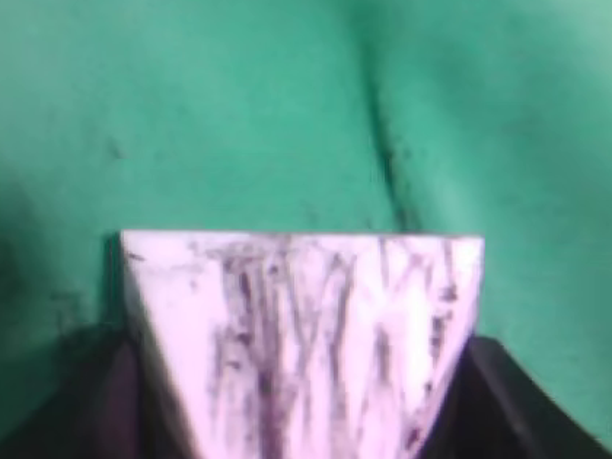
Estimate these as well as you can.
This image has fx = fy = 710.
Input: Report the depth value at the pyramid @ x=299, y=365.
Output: Approx. 10.5 centimetres.
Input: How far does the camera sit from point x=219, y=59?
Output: Approx. 13.4 centimetres.
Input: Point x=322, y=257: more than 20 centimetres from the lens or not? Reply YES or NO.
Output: NO.
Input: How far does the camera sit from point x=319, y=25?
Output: Approx. 13.7 centimetres.
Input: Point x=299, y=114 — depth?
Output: Approx. 14.0 centimetres.
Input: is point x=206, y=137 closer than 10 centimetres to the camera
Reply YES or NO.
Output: NO.
